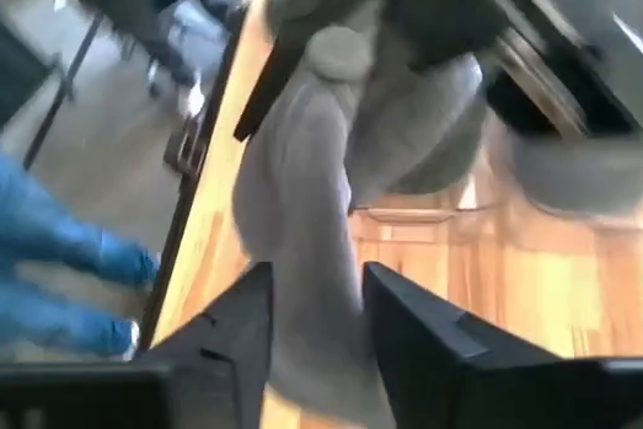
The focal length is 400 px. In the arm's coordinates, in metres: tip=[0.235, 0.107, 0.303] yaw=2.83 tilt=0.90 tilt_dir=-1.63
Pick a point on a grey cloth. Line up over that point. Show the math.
Grey cloth: at (291, 196)
Spot straight below the gripper: (324, 274)
Gap right in the image ≈ -0.004 m
Gap up in the image ≈ 0.016 m
Image right, in the arm's axes = (cos(yaw), sin(yaw)) = (cos(2.83), sin(2.83)) = (-0.952, 0.307)
Image up, in the arm's axes = (-sin(yaw), cos(yaw)) = (-0.307, -0.952)
Move = gap right × image right + gap up × image up = -0.004 × (-0.952, 0.307) + 0.016 × (-0.307, -0.952) = (-0.001, -0.016) m
New position = tip + move = (0.235, 0.107) + (-0.001, -0.016) = (0.234, 0.091) m
Distance to move = √((-0.001)² + (-0.016)²) = 0.016 m
Lined up to begin with (within 0.02 m)? 0.016 < 0.02, so yes
